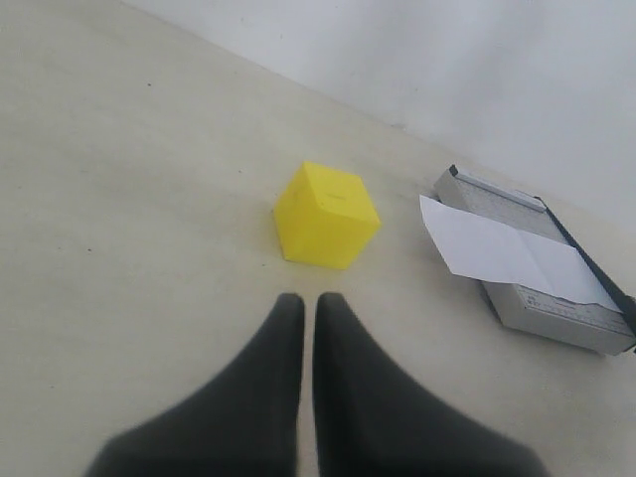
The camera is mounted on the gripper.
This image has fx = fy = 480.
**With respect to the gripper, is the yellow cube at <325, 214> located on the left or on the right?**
Right.

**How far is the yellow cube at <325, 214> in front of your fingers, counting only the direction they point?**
23.7 centimetres.

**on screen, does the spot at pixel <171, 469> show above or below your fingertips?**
Below.

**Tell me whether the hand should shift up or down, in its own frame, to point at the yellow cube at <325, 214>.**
Down.

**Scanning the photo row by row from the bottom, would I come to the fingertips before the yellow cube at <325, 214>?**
Yes.

